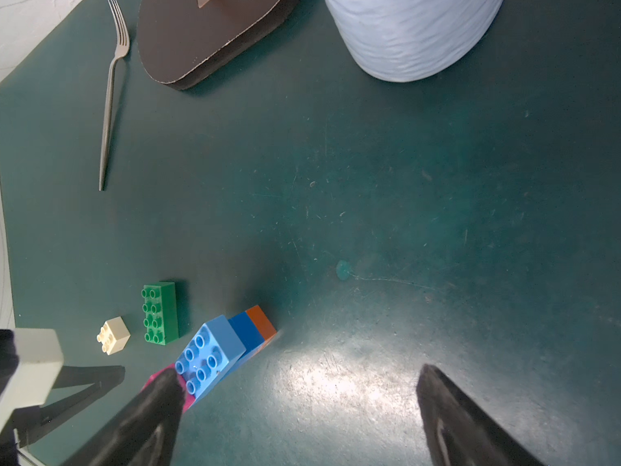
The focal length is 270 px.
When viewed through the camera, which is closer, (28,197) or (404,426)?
(404,426)

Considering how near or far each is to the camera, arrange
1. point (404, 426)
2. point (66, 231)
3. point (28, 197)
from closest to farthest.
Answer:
point (404, 426) → point (66, 231) → point (28, 197)

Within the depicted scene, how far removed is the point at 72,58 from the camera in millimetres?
408

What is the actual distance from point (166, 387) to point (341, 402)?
0.601 feet

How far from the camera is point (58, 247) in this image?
17.91 inches

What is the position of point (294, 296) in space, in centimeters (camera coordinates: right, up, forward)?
(-1.6, -5.4, 25.2)

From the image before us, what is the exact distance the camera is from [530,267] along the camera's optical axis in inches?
7.04

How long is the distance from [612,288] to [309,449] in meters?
0.245

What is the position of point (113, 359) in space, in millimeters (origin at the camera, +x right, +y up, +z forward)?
(-293, -175, 388)

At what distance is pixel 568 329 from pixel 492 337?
0.038m

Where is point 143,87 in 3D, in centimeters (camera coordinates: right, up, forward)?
(-21.7, 17.6, 33.7)

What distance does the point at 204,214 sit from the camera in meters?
0.298

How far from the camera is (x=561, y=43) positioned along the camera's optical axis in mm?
168

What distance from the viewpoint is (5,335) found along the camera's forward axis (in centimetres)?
13.8

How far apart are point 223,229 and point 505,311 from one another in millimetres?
246

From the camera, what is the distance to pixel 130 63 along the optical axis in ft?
1.134

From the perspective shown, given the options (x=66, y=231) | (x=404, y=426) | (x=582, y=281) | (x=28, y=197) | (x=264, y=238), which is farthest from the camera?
(x=28, y=197)

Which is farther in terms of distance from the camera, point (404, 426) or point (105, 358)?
point (105, 358)

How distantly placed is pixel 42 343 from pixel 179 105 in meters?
0.257

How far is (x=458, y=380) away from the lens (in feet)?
0.650

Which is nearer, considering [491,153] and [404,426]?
[491,153]

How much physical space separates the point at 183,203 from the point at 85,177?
0.755 feet

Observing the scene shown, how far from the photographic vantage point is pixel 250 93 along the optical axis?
26.5 cm
